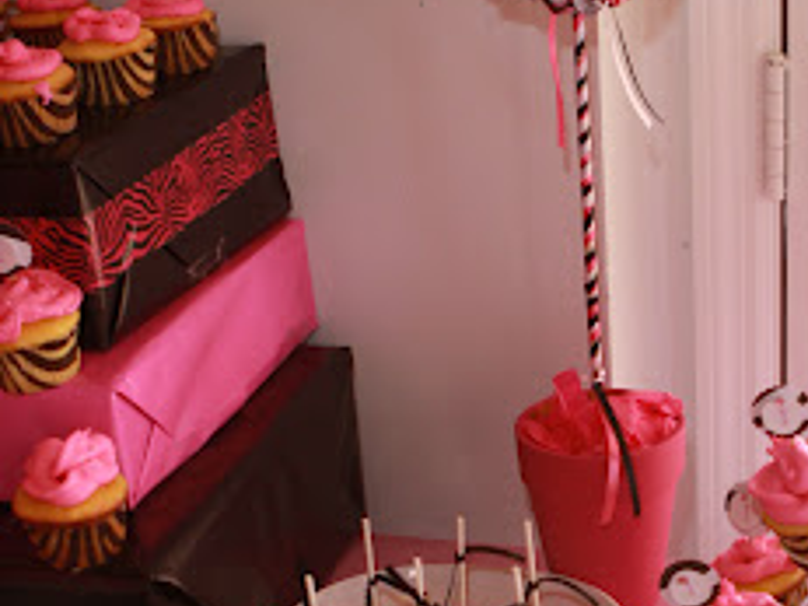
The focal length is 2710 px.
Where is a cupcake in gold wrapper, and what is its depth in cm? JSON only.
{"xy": [75, 502], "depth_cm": 165.4}
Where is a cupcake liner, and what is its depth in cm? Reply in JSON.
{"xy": [78, 541], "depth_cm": 168.2}
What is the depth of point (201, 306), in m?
1.808
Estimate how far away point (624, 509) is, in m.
1.853
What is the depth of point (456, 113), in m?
1.920
